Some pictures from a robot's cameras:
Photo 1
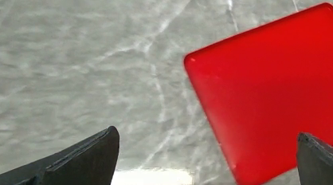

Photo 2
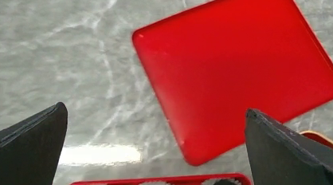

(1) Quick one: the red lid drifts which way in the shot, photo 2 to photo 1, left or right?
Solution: Right
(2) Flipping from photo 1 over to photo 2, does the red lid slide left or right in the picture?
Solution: Left
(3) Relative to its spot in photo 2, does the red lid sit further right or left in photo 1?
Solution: Right
